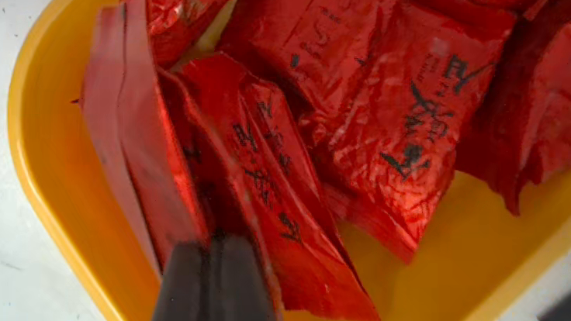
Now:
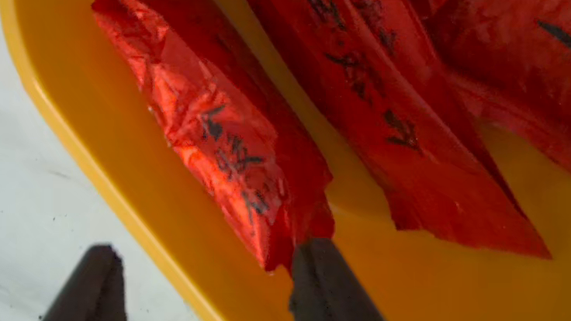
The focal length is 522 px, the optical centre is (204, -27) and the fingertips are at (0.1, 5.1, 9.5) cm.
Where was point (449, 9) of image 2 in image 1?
[326, 143]
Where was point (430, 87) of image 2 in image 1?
[310, 197]
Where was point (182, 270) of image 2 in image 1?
out of view
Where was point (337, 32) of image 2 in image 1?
[251, 154]
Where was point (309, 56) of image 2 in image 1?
[232, 169]
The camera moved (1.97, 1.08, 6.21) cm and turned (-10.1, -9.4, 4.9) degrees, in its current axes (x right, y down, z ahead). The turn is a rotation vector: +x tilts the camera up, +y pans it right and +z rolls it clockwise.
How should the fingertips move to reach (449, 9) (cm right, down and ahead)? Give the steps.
In image 1: (326, 143)
Lens distortion: small, but non-square pixels can throw off triangulation
Depth: about 14.3 cm
Right of the camera = (x - centre x) * depth / focal length = (449 - 204) * 14.3 / 522 = 6.7 cm
Down from the camera = (y - centre y) * depth / focal length = (9 - (-27)) * 14.3 / 522 = 1.0 cm
From the fingertips = (right, down, depth) - fingertips = (6.7, 1.0, 14.3) - (0.1, 5.1, 9.5) = (6.6, -4.1, 4.8) cm
Is that point where the fingertips would close? no
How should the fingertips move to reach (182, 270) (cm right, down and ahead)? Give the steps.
In image 1: out of view, so can't triangulate
Depth: about 12.7 cm
Right of the camera: about -0.5 cm
Down from the camera: about 6.7 cm
From the fingertips = (right, down, depth) - fingertips = (-0.5, 6.7, 12.7) - (0.1, 5.1, 9.5) = (-0.6, 1.6, 3.2) cm
Is that point where the fingertips would close? no
